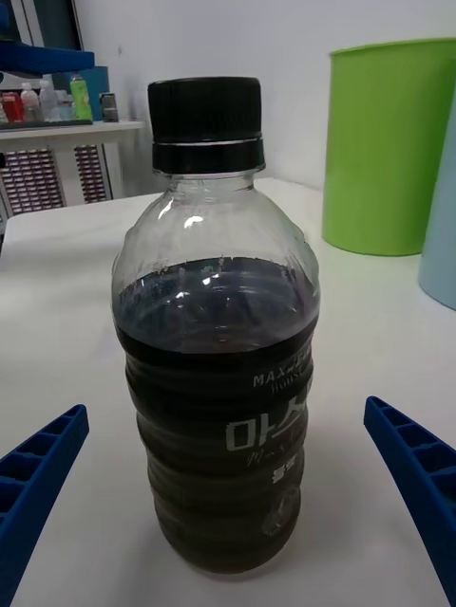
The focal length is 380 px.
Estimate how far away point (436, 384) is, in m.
0.253
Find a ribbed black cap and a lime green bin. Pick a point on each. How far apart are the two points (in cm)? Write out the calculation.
Ribbed black cap: pixel (225, 123), depth ≈ 8.9 cm
Lime green bin: pixel (387, 127), depth ≈ 39.0 cm
Gap in the image plane ≈ 22.5 cm
Depth gap = 39.0 − 8.9 = 30.1 cm
Straight-line distance = √(gap in the image plane² + depth gap²) = √(22.5² + 30.1²) = 37.6 cm
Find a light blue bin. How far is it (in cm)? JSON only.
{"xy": [437, 270], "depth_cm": 34.9}
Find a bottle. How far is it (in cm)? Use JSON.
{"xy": [216, 313], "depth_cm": 9.8}
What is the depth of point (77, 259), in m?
0.493
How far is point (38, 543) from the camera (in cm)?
17.1
